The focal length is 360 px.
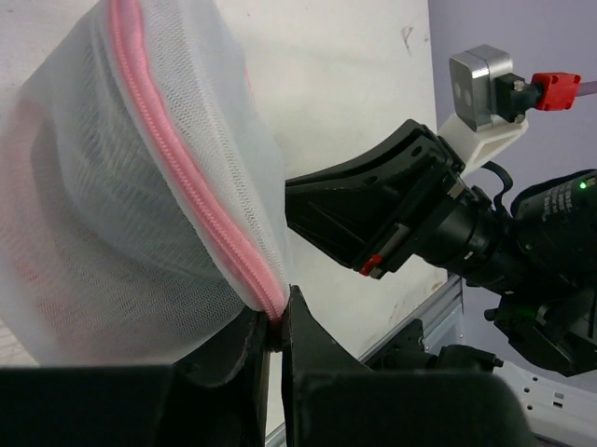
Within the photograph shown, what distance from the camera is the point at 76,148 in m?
0.139

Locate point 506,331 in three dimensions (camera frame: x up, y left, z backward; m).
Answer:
(-0.080, -0.153, -0.274)

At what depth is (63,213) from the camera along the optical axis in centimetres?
15.5

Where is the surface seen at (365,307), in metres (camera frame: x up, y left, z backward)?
(-0.113, -0.084, -0.504)

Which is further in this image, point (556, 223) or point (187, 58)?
point (556, 223)

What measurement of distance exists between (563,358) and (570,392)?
206 mm

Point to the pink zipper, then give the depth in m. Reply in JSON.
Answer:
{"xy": [177, 177], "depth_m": 0.105}

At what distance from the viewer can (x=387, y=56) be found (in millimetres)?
531

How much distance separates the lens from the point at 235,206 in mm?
110

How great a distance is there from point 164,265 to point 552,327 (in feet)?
0.848

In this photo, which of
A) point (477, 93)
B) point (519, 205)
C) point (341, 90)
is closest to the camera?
point (477, 93)

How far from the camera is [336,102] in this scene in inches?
17.47

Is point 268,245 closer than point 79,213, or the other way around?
point 268,245

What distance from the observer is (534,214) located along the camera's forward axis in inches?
9.48

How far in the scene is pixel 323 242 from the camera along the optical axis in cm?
25.2

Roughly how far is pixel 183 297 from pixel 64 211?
6.5 centimetres

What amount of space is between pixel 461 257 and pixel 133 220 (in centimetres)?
20.9

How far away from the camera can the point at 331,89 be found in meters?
0.437
